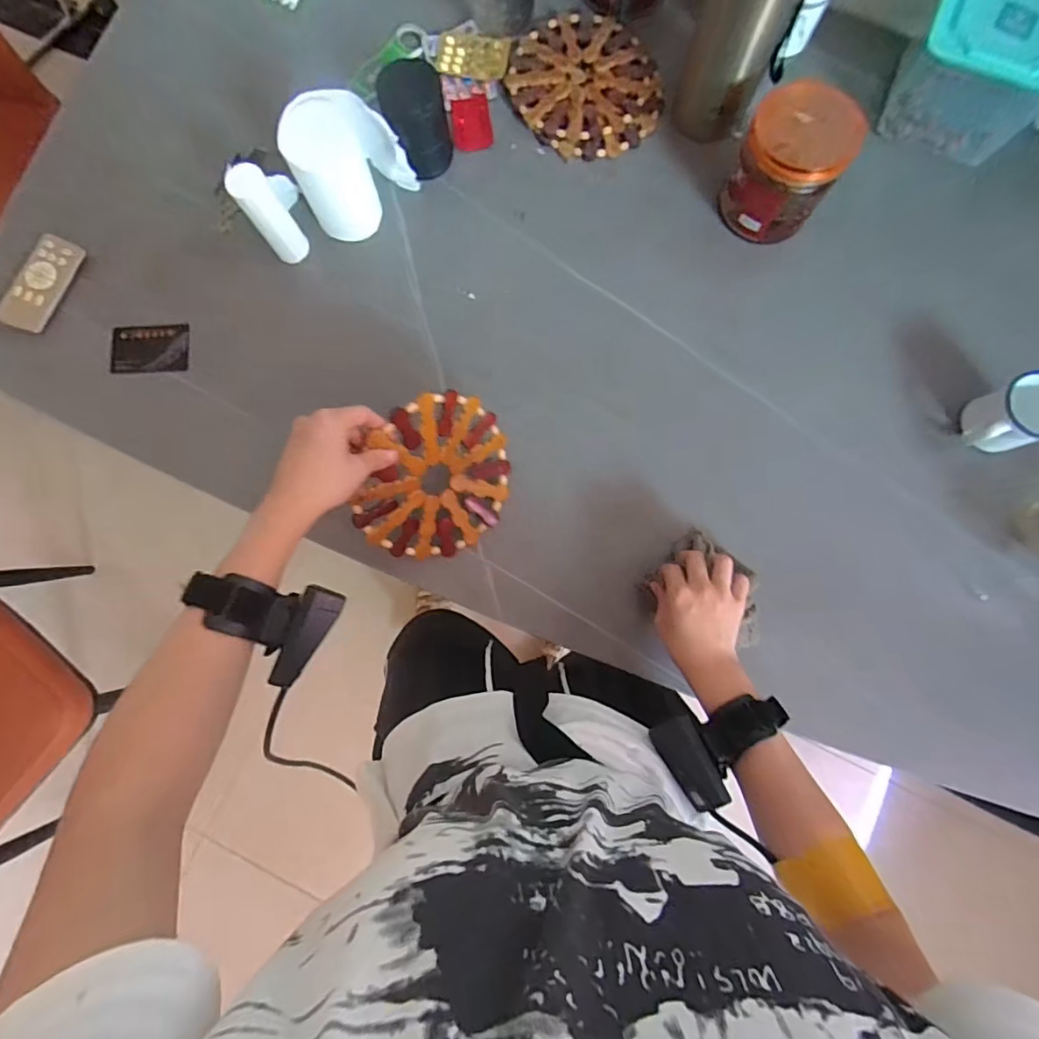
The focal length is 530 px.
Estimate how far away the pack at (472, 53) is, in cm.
59.1
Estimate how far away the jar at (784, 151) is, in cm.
52.1
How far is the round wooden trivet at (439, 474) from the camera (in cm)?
48.9
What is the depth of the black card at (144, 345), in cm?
56.4
